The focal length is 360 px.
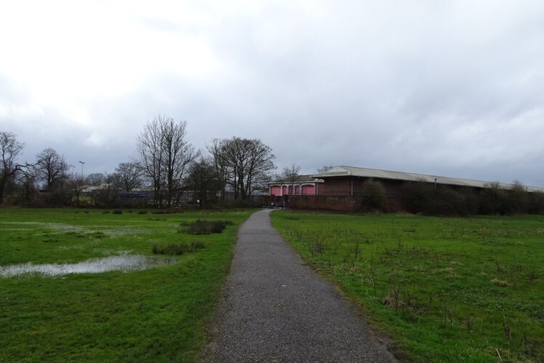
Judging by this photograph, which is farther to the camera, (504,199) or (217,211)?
(504,199)

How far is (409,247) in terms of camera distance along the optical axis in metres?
15.8

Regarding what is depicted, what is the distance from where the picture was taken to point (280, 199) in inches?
3083

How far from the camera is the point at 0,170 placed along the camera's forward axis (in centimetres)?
6067

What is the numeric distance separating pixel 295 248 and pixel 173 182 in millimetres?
45485

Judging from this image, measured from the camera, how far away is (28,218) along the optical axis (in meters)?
31.5

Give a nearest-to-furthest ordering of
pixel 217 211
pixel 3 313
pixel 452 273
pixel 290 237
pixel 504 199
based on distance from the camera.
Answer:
1. pixel 3 313
2. pixel 452 273
3. pixel 290 237
4. pixel 217 211
5. pixel 504 199

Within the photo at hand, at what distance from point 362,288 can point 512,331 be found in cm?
299

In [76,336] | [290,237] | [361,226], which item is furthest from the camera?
[361,226]

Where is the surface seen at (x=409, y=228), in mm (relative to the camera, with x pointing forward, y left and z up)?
(27711, -10387, -3543)

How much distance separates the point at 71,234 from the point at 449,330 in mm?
18868

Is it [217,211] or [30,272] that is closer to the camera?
[30,272]

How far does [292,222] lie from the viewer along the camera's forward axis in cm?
3271

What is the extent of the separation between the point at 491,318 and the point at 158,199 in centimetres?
5533

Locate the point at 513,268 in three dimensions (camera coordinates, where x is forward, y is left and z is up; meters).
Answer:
(11.45, -7.52, -2.71)

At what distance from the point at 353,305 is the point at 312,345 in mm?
2297

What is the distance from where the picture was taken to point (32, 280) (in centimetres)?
882

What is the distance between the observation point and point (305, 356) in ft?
14.9

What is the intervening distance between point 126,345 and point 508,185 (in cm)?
8853

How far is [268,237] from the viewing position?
767 inches

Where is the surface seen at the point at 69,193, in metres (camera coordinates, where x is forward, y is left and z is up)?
(60.08, 33.64, -1.96)

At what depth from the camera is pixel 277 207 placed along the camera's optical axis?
72.6 m

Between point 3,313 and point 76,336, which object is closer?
point 76,336
